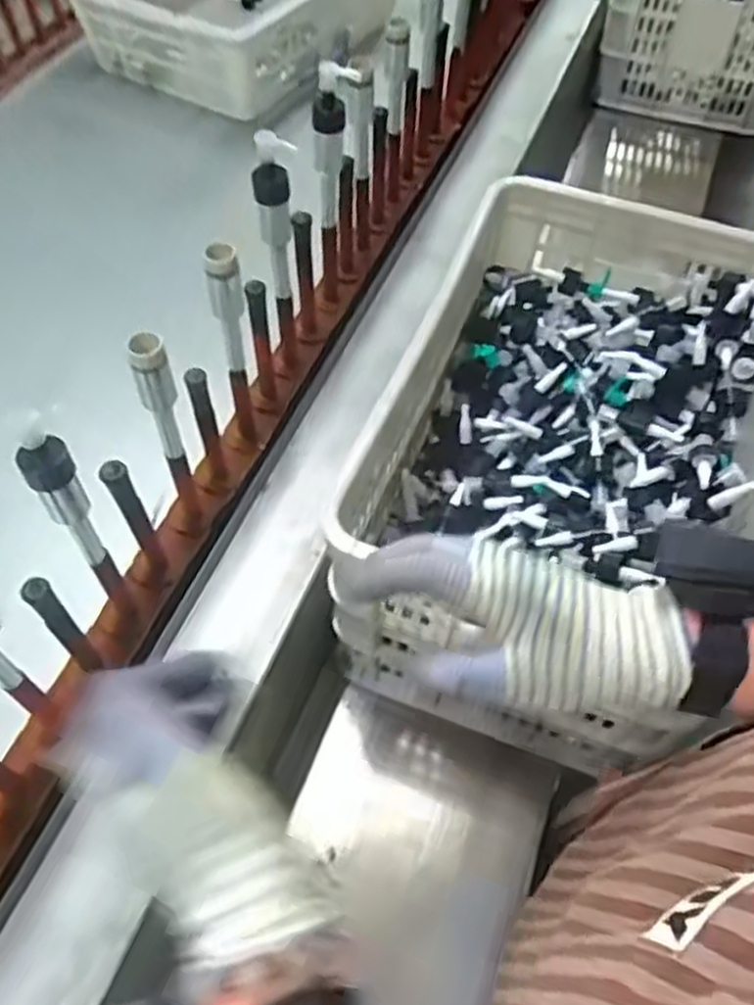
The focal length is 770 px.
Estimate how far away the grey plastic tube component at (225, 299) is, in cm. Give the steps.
Endpoints: (217, 242), (238, 372)
Physical size ≈ 11.0 cm
Apparent size = √((238 − 217)² + (372 − 242)²) = 132 px
Depth = focal length × physical size ÷ apparent size = 770 × 11.0 ÷ 132 = 64.2 cm
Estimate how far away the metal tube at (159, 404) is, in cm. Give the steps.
Endpoints: (140, 332), (178, 458)
Physical size ≈ 10.0 cm
Apparent size = √((178 − 140)² + (458 − 332)²) = 132 px
Depth = focal length × physical size ÷ apparent size = 770 × 10.0 ÷ 132 = 58.3 cm
